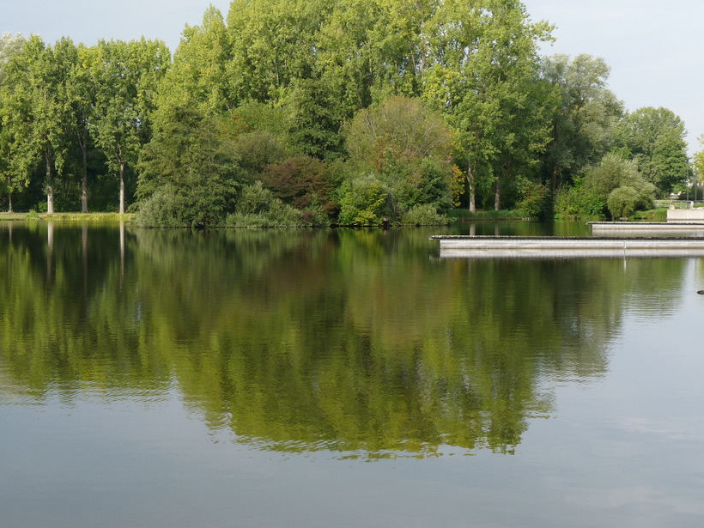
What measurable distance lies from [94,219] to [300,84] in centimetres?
2347

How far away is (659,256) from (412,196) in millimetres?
32143

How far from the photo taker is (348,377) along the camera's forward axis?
11.8m

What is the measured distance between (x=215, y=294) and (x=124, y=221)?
57430 millimetres

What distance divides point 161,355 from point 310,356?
2.35 meters

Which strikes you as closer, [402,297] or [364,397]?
[364,397]

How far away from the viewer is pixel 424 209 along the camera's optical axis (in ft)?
218

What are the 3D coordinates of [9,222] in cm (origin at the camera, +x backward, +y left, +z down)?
(-7143, 2861, -344)

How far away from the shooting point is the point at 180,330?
1578 centimetres

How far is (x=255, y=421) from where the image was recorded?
9.63m

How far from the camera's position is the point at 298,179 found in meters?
65.0

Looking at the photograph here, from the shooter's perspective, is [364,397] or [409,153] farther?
[409,153]

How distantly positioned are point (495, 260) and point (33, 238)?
26.9m

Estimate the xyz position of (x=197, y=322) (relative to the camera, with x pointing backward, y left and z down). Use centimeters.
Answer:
(-1681, 302, 114)

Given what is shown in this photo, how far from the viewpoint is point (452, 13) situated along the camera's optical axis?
260ft

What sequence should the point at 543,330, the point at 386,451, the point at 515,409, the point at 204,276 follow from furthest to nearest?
1. the point at 204,276
2. the point at 543,330
3. the point at 515,409
4. the point at 386,451

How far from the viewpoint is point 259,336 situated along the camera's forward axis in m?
15.2

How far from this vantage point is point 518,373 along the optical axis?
1224cm

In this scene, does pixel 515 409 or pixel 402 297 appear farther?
pixel 402 297

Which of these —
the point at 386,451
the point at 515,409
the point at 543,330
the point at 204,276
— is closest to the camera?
the point at 386,451

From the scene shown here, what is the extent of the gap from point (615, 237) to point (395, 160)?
28394mm

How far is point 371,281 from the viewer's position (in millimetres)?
24848

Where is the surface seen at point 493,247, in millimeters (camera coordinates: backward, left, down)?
(-37320, -6044, -702)
